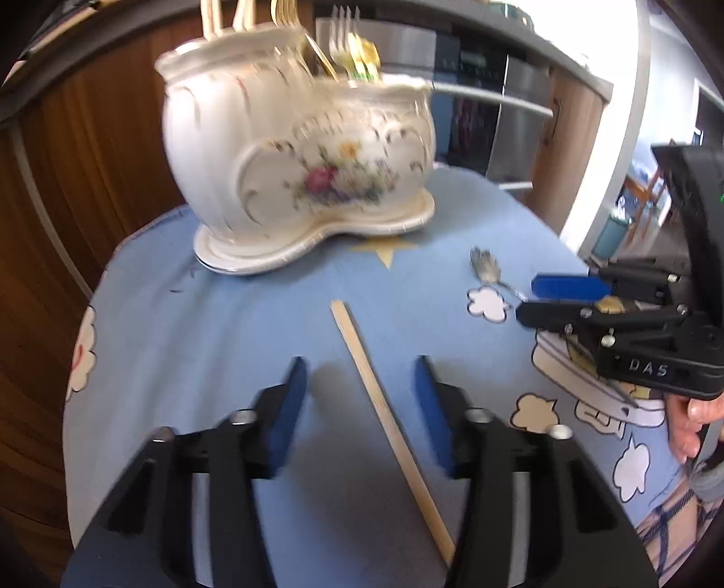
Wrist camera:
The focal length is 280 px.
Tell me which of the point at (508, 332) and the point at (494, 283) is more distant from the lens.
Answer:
The point at (494, 283).
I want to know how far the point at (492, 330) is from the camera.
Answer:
15.2 centimeters.
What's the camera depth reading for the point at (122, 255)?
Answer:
17.9 centimeters.
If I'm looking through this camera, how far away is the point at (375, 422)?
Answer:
11.6 centimeters.
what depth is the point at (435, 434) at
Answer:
8.3 centimeters.
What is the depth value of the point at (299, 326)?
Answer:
15.1 centimeters.
